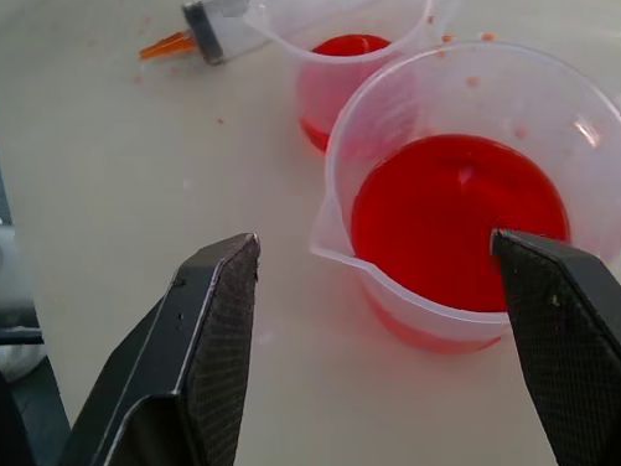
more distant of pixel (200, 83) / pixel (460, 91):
pixel (200, 83)
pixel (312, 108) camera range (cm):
24.0
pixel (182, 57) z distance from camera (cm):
30.7
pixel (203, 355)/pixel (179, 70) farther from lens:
pixel (179, 70)
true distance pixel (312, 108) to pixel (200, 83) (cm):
9.4
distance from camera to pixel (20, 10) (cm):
34.1
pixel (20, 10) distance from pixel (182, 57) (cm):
13.3
